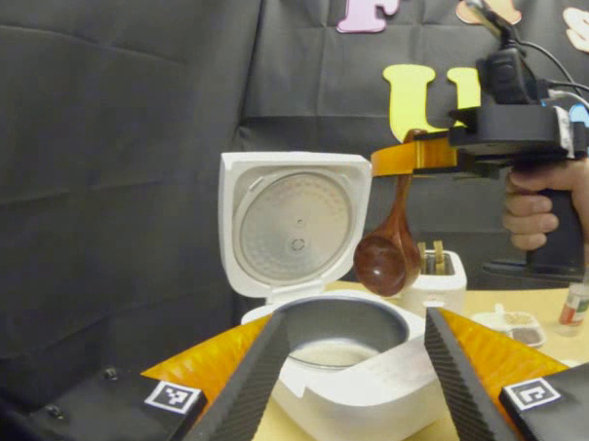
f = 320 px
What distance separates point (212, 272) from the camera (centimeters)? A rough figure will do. 107cm
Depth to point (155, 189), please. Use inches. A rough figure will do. 34in
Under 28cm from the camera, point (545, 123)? Yes
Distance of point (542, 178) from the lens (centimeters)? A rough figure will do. 16cm
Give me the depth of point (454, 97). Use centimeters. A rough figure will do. 84cm
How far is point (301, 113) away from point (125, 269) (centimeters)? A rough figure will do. 81cm
